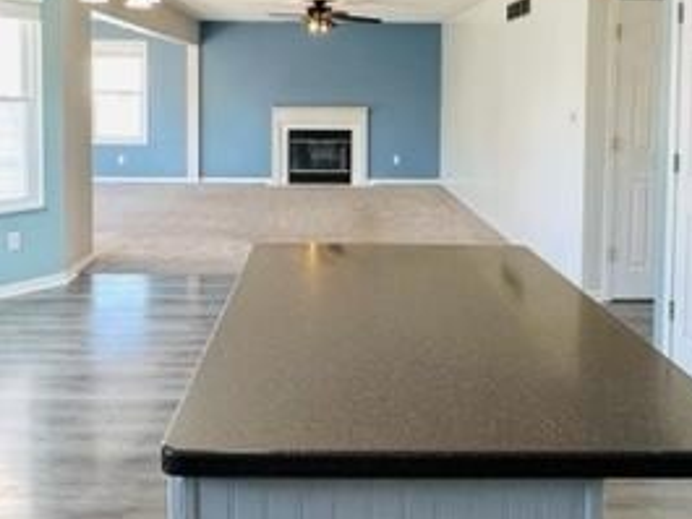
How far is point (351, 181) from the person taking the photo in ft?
39.3

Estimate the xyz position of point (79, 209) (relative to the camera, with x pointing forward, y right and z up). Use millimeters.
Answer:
(6089, -1998, 393)

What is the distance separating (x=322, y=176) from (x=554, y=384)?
10664mm

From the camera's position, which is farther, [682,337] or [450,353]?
[682,337]

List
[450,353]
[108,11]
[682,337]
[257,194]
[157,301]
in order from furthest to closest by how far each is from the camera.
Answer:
1. [257,194]
2. [108,11]
3. [157,301]
4. [682,337]
5. [450,353]

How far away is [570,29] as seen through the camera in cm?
559

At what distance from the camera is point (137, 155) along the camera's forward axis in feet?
38.8

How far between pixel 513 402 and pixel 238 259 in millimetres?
5542

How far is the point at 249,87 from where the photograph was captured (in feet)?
38.2

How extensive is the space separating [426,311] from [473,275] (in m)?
0.42

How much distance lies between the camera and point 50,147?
5512 mm

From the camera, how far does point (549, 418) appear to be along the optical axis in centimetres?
133

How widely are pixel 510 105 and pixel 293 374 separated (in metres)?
6.47

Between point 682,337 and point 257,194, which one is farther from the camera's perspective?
point 257,194

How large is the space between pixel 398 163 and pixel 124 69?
4256mm

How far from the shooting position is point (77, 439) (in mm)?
3367

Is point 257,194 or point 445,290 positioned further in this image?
point 257,194

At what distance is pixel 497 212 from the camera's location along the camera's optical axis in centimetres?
826

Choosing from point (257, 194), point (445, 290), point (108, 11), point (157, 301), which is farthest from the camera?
point (257, 194)

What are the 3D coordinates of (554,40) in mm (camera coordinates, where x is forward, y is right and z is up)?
(6020, 1582, 1674)

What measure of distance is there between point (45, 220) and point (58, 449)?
2.71 m

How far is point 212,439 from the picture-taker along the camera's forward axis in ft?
4.05

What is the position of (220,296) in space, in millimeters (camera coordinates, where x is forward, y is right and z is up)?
(5586, -848, -217)
